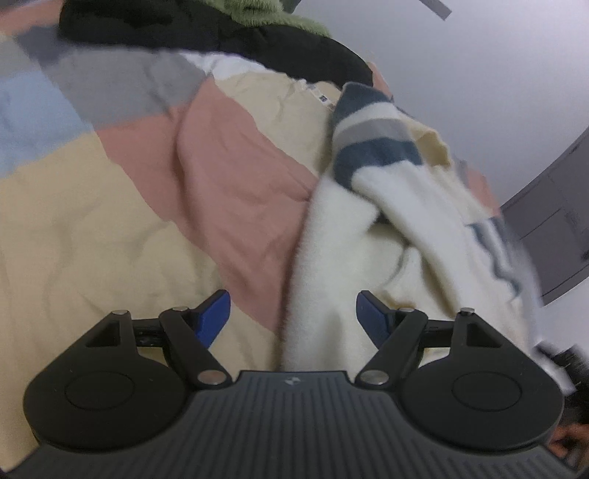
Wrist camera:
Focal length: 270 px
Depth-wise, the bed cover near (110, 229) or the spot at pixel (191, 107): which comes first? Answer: The bed cover near (110, 229) is nearer.
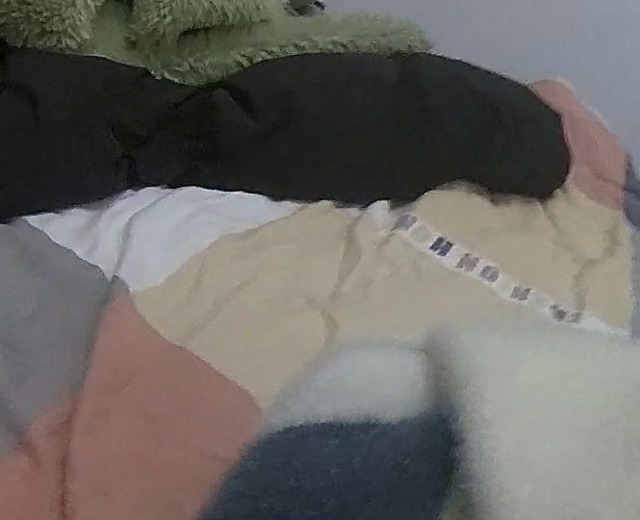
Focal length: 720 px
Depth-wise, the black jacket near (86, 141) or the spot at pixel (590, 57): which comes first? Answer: The black jacket near (86, 141) is nearer.
